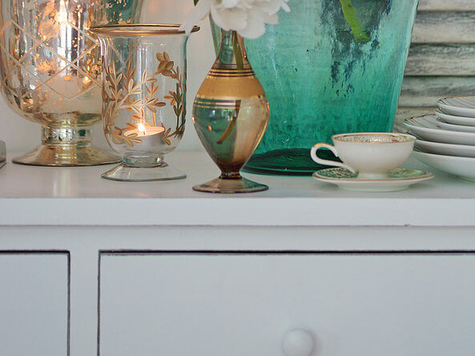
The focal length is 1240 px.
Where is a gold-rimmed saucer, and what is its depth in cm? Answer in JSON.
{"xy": [373, 184], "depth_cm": 125.7}
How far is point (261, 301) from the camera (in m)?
1.225
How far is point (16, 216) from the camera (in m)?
1.224
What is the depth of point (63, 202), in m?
1.223
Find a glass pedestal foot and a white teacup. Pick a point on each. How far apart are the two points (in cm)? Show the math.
Glass pedestal foot: pixel (143, 172), depth ≈ 134.0 cm
White teacup: pixel (368, 151), depth ≈ 126.7 cm
Difference across the image ≈ 23.9 cm
Depth difference = 134.0 − 126.7 = 7.3 cm
Distance = √(difference across the image² + depth difference²) = √(23.9² + 7.3²) = 25.0 cm
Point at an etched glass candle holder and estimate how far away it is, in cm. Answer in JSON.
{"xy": [143, 97], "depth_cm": 135.3}
